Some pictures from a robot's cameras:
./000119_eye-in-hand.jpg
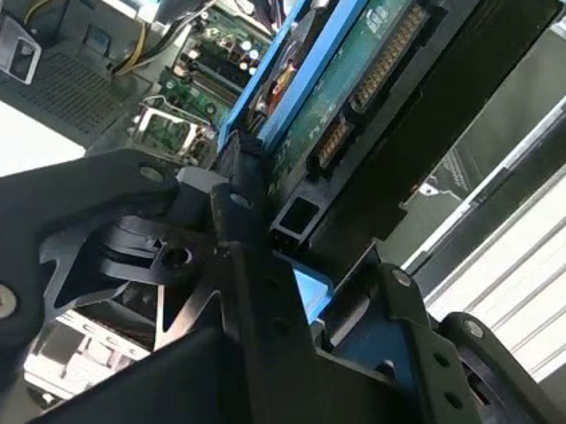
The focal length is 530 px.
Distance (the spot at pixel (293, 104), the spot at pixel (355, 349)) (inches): 3
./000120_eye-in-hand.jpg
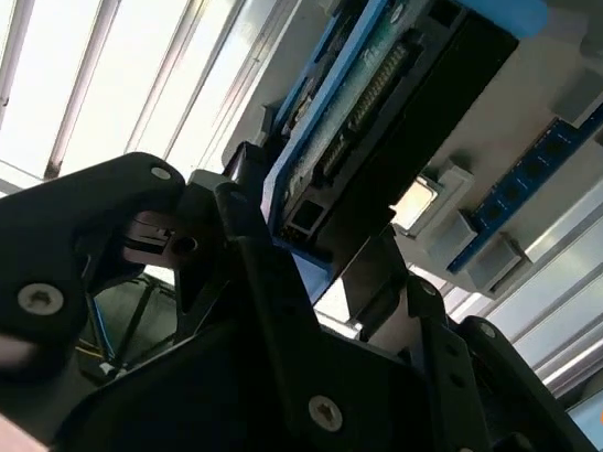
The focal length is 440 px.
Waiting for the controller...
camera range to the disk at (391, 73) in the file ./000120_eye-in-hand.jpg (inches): 4
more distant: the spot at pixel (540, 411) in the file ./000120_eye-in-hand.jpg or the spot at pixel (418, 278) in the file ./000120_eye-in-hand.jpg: spot at pixel (418, 278) in the file ./000120_eye-in-hand.jpg
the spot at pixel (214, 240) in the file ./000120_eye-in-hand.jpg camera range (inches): 4
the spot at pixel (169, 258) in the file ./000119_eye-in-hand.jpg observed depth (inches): 4
